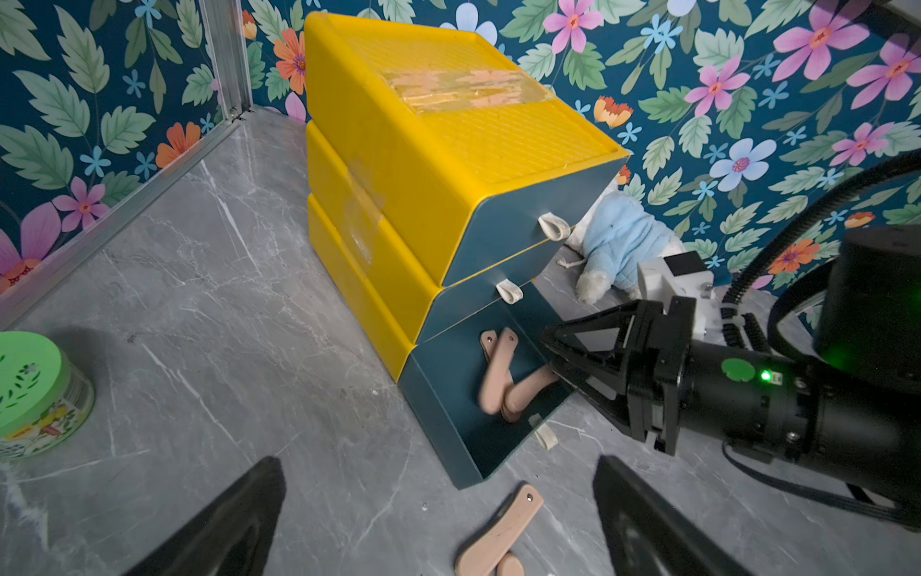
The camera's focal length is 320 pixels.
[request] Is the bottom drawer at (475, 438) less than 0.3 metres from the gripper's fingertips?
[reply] Yes
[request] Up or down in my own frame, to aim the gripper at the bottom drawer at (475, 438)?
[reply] Down
